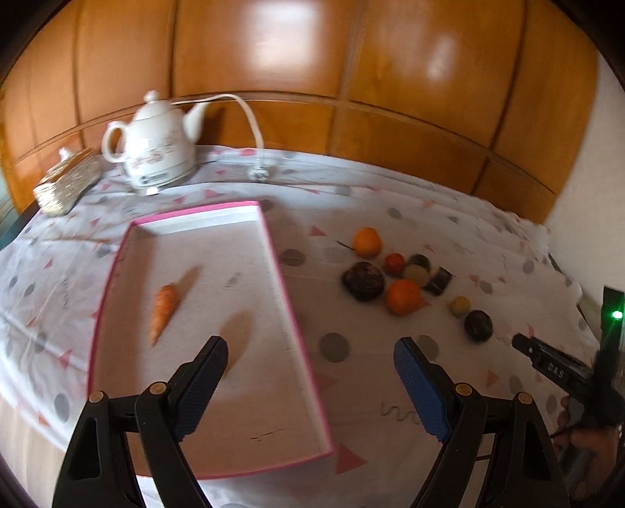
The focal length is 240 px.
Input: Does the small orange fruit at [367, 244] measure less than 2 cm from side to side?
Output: No.
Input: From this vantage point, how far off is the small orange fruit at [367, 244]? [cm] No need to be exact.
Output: 29 cm.
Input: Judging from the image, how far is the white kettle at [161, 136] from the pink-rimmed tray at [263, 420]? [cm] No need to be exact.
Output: 44 cm.
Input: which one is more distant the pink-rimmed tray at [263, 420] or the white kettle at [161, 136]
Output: The white kettle.
